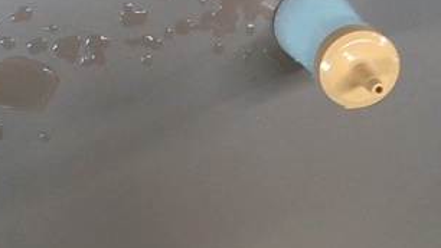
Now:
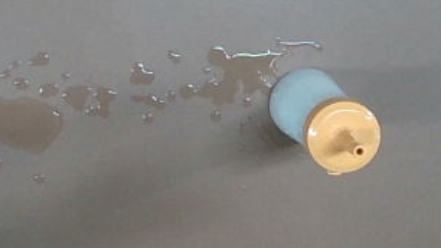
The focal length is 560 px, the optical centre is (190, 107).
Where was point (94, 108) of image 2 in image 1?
[88, 58]
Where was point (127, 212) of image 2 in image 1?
[140, 158]
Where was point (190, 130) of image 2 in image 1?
[194, 67]
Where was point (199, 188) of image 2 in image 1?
[211, 124]
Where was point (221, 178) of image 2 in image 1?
[232, 111]
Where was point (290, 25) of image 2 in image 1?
out of view
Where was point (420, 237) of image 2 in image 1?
out of view
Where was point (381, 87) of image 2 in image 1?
out of view
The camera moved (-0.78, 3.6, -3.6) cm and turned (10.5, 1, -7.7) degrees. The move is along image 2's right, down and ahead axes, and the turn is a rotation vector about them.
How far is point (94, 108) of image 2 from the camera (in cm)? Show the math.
In image 1: (88, 58)
Lens distortion: small
With the camera's turn undone = (88, 58) rotated by (-10.5, -1, 7.7) degrees = (79, 147)
Shift in y = 147 − 108 = 39 px
Pixels from centre = 147 − 107 = 40 px
Depth = (focal length × move down − pixels from centre × move ahead) ÷ shift = (560 × 3.6 − 40 × (-3.6)) ÷ 39 = (2016 − (-144)) ÷ 39 = 2160 ÷ 39 = 55.4 cm
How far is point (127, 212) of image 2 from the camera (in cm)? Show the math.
In image 1: (140, 158)
Lens distortion: small
With the camera's turn undone = (140, 158) rotated by (-10.5, -1, 7.7) degrees = (115, 256)
Shift in y = 256 − 212 = 44 px
Pixels from centre = 256 − 107 = 149 px
Depth = (focal length × move down − pixels from centre × move ahead) ÷ shift = (560 × 3.6 − 149 × (-3.6)) ÷ 44 = (2016 − (-536.4)) ÷ 44 = 2552.4 ÷ 44 = 58.0 cm
